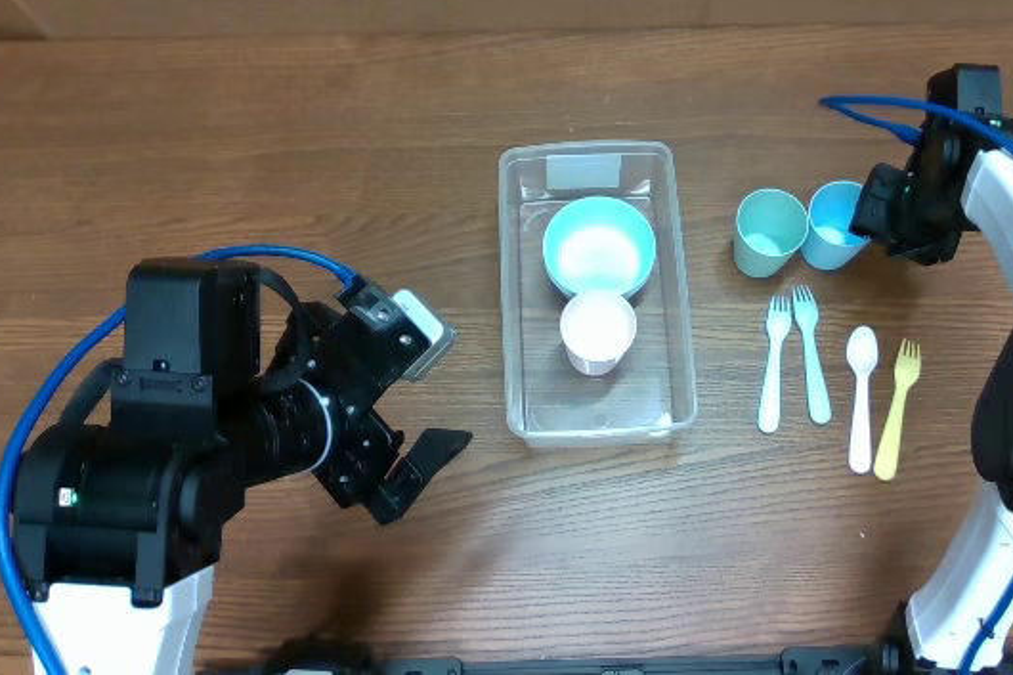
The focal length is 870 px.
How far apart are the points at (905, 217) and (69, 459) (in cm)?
69.3
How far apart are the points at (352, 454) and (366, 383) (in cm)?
4.6
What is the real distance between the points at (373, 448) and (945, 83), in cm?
57.4
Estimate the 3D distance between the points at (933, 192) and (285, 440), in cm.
56.5
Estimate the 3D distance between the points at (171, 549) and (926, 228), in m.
0.675
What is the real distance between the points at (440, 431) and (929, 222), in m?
0.500
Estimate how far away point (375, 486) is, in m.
0.540
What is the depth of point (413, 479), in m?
0.527
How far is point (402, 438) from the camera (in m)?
0.515
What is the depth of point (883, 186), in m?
0.842
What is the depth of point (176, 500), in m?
0.368
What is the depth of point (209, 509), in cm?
38.8
